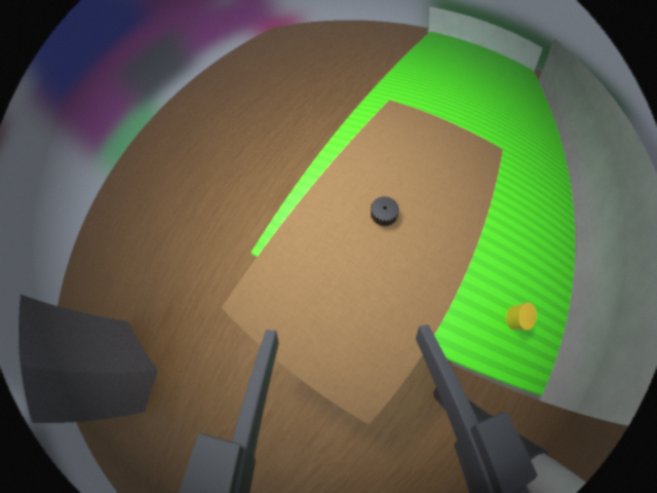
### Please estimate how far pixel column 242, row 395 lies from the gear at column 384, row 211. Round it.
about 112 centimeters

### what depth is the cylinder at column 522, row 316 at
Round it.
about 23 centimeters

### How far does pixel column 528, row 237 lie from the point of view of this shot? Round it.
about 30 centimeters

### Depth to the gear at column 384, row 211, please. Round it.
about 34 centimeters

